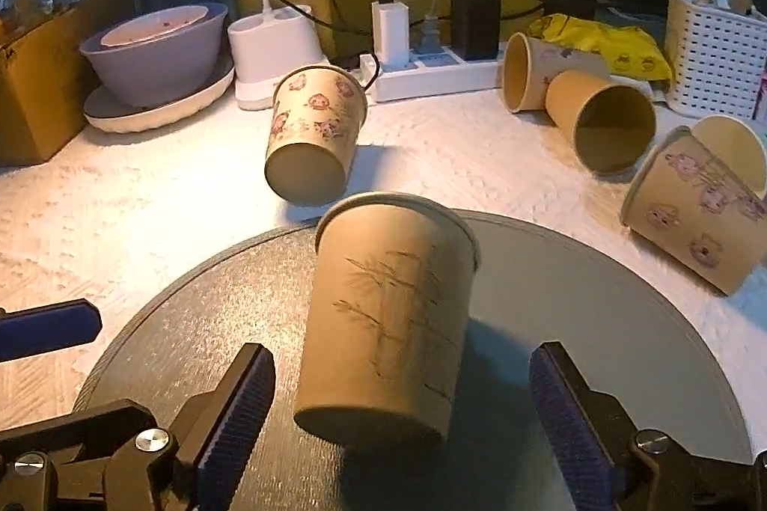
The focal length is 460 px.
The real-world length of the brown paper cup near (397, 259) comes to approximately 3.6 inches.
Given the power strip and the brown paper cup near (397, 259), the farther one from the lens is the power strip.
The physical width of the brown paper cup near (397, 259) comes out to 2.1 inches.
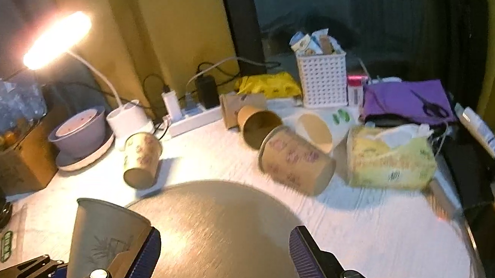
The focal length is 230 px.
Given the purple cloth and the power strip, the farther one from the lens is the power strip.
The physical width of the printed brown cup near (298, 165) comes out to 2.4 inches.
